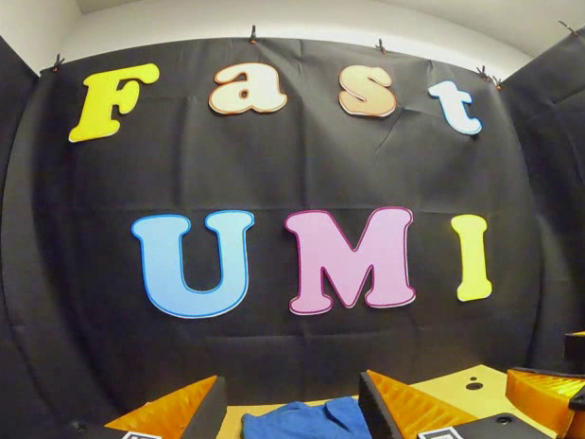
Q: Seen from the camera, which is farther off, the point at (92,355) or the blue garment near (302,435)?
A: The point at (92,355) is further away.
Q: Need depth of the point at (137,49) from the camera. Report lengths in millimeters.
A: It's about 881 mm away.
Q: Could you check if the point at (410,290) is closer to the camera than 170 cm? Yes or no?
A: yes
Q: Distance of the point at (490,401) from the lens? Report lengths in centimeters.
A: Depth: 51.3 cm.
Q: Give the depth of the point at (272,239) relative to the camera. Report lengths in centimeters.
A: Estimated at 78.5 cm.
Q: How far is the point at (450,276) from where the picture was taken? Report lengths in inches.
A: About 30.9 in.
